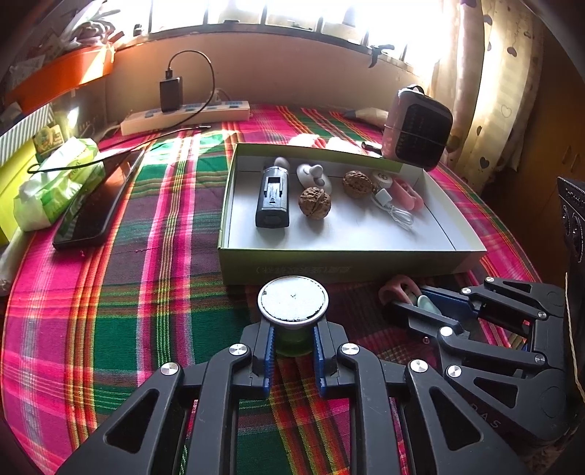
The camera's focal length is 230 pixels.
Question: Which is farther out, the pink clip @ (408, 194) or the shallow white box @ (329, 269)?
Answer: The pink clip.

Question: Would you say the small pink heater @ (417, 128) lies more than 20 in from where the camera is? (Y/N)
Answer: N.

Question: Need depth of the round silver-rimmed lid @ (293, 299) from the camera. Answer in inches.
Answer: Roughly 4.1 in.

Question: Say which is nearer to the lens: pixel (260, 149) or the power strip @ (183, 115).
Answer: Pixel (260, 149).

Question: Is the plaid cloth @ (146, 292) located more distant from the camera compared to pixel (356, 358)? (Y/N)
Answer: Y.

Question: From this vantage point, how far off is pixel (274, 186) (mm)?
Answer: Roughly 187 mm.

